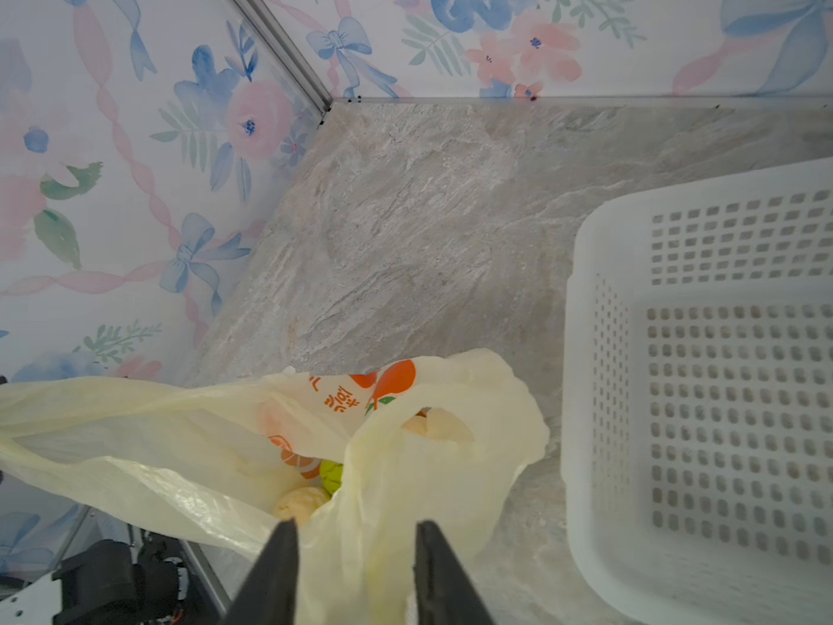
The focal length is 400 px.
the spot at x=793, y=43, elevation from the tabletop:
4cm
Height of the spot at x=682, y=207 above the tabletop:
10cm
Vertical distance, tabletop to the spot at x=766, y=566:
2cm
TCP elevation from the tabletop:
32cm
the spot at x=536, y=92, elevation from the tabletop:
0cm
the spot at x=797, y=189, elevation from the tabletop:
10cm
